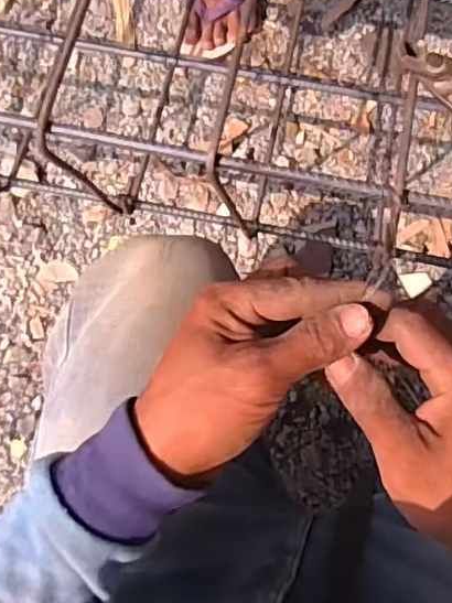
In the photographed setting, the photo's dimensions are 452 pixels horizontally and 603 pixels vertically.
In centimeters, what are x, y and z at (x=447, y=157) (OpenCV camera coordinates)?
(29.7, -19.2, 80.3)

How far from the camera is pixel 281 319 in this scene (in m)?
0.31

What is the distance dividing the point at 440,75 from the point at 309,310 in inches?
8.59

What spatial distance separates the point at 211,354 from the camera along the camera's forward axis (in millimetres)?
302

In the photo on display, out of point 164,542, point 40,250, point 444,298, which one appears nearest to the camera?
point 164,542

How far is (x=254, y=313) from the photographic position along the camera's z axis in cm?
31.1

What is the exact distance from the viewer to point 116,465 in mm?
305

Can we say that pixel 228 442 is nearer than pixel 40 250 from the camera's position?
Yes

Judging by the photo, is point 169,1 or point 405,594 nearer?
point 405,594

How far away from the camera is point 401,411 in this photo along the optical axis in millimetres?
307

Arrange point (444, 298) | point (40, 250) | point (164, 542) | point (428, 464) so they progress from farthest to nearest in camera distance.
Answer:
point (40, 250) → point (444, 298) → point (164, 542) → point (428, 464)

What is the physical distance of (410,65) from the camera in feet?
1.35

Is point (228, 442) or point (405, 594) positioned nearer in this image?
point (228, 442)

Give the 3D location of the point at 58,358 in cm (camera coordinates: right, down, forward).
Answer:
(-13.7, 4.3, 56.7)

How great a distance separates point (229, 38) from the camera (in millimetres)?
861

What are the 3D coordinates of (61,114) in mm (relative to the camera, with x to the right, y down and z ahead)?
(-232, -267, 890)

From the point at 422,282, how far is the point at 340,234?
0.12m

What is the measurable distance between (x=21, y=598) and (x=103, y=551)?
0.121 feet

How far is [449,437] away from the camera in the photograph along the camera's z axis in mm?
293

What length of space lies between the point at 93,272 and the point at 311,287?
0.31 meters

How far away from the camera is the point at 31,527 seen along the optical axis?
31.1cm

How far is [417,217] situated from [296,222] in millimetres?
159
